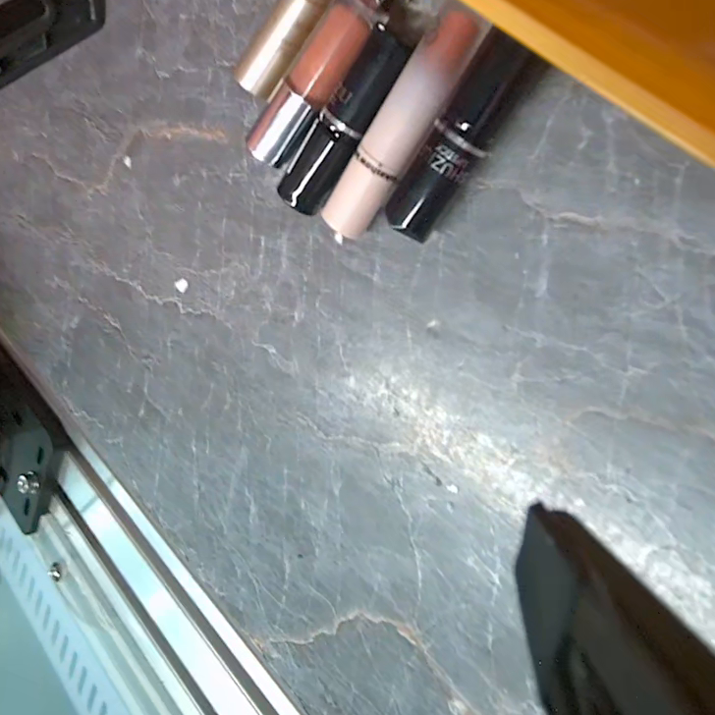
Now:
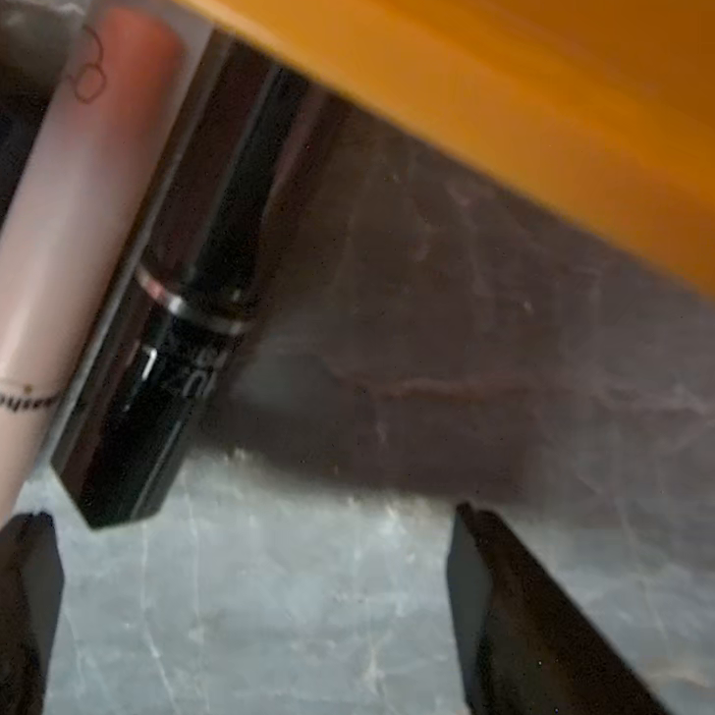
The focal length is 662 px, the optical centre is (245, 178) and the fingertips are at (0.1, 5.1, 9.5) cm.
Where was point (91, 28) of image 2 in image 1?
[440, 18]
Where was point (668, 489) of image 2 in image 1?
[711, 307]
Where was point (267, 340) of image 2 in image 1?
[494, 179]
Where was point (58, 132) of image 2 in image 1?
[417, 58]
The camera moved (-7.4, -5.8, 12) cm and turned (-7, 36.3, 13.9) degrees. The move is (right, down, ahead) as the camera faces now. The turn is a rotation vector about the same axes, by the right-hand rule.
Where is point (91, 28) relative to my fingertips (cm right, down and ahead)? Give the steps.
Match in image 1: (440, 18)
Lens distortion: small
With the camera's turn undone = (440, 18) rotated by (7, -36.3, -13.9) degrees = (-52, -72)
Shift in x = -52 - 91 = -143 px
Pixels from centre = -52 - 245 = -297 px
Depth = (focal length * move right - pixels from centre * move ahead) / shift = (662 * (-7.4) - (-297) * 12) / (-143) = (-4898.8 - (-3564)) / (-143) = -1334.8 / (-143) = 9.3 cm
Right of the camera = (x - centre x) * depth / focal length = (91 - 245) * 9.3 / 662 = -2.2 cm
Down from the camera = (y - centre y) * depth / focal length = (28 - 178) * 9.3 / 662 = -2.1 cm
From the fingertips = (right, down, depth) - fingertips = (-2.2, -2.1, 9.3) - (0.1, 5.1, 9.5) = (-2.3, -7.2, -0.2) cm
Would closing now pinch that exact spot? no
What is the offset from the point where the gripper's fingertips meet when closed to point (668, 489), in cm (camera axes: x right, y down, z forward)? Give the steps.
Match in image 1: (711, 307)
Lens distortion: small
With the camera's turn undone = (711, 307) rotated by (7, -36.3, -13.9) degrees = (237, 159)
Shift in x = 237 - 668 = -431 px
Pixels from centre = 237 - 245 = -8 px
Depth = (focal length * move right - pixels from centre * move ahead) / shift = (662 * (-7.4) - (-8) * 12) / (-431) = (-4898.8 - (-96)) / (-431) = -4802.8 / (-431) = 11.1 cm
Right of the camera: about 7.1 cm
Down from the camera: about 4.9 cm
From the fingertips = (right, down, depth) - fingertips = (7.1, 4.9, 11.1) - (0.1, 5.1, 9.5) = (7.0, -0.2, 1.6) cm
Would closing now pinch that exact spot? no
